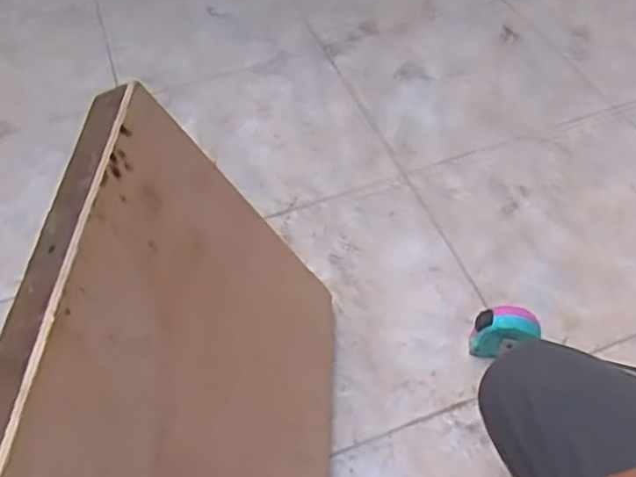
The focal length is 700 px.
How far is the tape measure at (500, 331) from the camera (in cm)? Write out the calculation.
Opposite edges: (468, 350), (538, 321)
Real span ≈ 9.4 cm
Span in the image = sqrt((538 - 468)^2 + (350 - 321)^2) = 76 px
Distance = focal length * real span / span in the image = 700 * 9.4 / 76 = 86.6 cm
